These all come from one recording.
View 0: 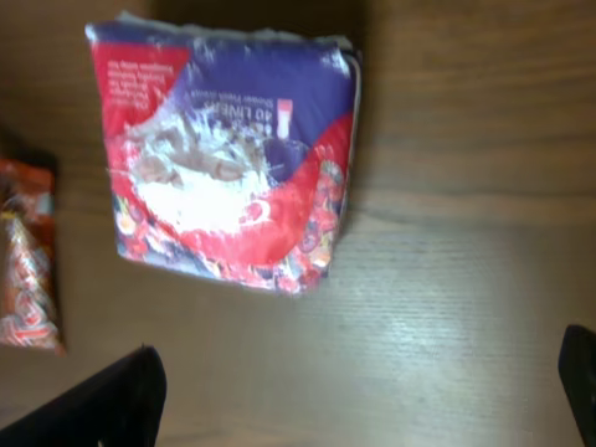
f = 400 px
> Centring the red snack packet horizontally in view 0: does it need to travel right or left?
right
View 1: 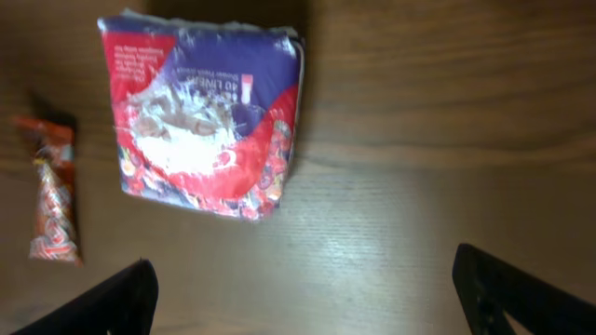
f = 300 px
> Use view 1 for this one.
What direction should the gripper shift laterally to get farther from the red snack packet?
right
